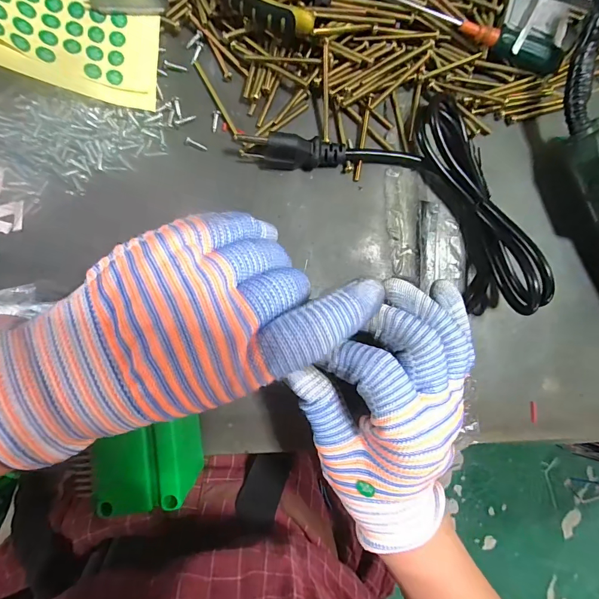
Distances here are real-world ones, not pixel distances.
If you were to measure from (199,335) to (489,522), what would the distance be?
1277mm

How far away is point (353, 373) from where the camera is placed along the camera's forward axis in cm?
17.3

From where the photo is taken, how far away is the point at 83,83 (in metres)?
0.225

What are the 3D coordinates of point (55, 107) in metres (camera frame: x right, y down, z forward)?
(-0.155, -0.122, 0.234)

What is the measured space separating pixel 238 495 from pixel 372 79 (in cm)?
32.1

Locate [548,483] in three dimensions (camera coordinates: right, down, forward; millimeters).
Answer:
(714, 528, 1052)

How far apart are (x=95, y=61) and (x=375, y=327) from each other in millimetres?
235

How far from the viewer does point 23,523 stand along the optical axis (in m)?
0.305

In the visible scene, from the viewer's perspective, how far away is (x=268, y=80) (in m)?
0.245

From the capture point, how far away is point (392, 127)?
25.7 cm

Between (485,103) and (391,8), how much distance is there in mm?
90

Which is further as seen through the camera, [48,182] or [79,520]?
[79,520]

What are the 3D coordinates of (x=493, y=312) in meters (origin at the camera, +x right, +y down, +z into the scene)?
(0.141, 0.009, 0.266)

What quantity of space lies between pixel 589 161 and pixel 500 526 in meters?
1.196

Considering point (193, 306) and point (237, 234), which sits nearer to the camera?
point (193, 306)

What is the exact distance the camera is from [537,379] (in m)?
0.270

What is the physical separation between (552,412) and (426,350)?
16.8 cm

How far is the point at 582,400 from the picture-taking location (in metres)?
0.273

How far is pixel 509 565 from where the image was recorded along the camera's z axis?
3.523 ft

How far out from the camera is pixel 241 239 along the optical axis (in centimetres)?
16.8

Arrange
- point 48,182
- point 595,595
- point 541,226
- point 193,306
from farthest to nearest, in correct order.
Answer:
point 595,595 → point 541,226 → point 48,182 → point 193,306

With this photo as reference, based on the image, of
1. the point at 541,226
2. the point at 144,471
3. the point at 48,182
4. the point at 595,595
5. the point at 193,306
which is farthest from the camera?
the point at 595,595
